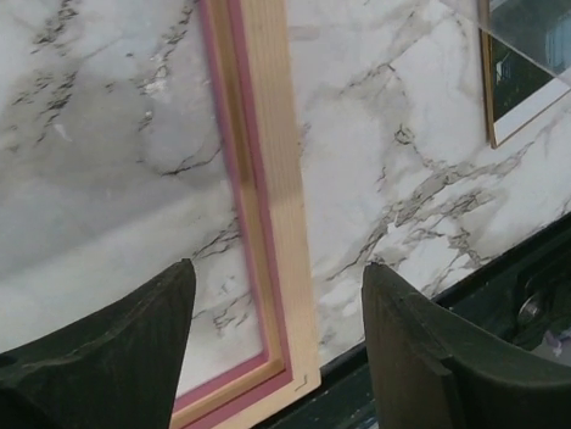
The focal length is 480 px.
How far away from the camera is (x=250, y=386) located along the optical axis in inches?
8.98

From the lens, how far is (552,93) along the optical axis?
0.268 metres

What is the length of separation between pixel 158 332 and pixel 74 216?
7.1 centimetres

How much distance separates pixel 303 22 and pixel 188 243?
94mm

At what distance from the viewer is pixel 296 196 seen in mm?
181

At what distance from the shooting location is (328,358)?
0.896 feet

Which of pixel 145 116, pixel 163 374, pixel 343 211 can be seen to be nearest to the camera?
pixel 163 374

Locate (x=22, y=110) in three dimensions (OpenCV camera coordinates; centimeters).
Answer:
(-7.6, -3.0, 14.0)

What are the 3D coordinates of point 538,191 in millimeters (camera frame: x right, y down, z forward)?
(174, -15, 320)

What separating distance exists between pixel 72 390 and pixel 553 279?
0.390 m

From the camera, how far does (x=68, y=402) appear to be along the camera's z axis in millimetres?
67

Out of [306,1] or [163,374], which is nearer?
[163,374]

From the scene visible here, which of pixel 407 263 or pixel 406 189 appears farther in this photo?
pixel 407 263

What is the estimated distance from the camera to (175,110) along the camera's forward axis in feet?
0.537

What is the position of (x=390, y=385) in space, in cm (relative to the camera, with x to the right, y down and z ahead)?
(2.4, 3.9, 10.7)

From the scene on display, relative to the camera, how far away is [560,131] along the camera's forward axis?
302 millimetres

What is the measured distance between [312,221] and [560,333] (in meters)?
0.351

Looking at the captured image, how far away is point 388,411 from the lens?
0.109 meters

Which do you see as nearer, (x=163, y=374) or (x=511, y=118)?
(x=163, y=374)

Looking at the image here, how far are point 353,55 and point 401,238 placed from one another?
0.359 feet

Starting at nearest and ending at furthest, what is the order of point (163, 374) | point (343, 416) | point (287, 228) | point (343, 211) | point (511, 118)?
1. point (163, 374)
2. point (287, 228)
3. point (343, 211)
4. point (511, 118)
5. point (343, 416)

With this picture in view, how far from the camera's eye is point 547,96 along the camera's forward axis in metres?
0.266

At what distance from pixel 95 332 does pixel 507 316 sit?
35.9 centimetres
